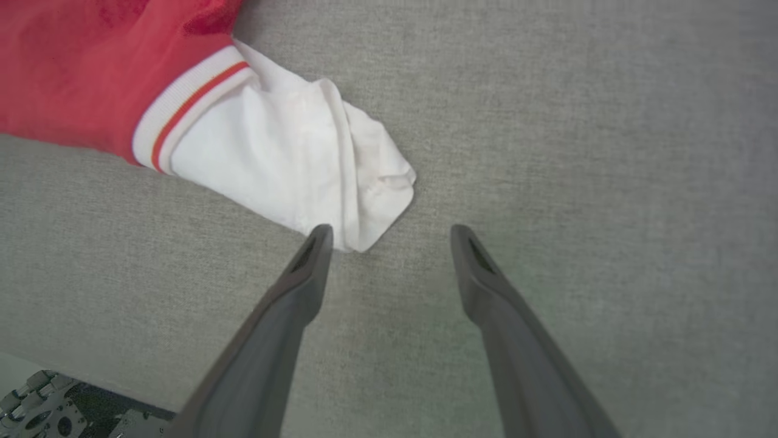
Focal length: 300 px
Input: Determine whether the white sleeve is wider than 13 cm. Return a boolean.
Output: false
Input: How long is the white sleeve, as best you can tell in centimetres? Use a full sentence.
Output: The length of the white sleeve is about 9.1 cm.
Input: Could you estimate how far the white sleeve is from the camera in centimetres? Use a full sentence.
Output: Along the camera's viewing axis, the white sleeve is 12.2 cm out.
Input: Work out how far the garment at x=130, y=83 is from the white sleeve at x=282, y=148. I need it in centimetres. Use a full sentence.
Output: The Euclidean distance from the garment at x=130, y=83 to the white sleeve at x=282, y=148 measures 7.1 cm.
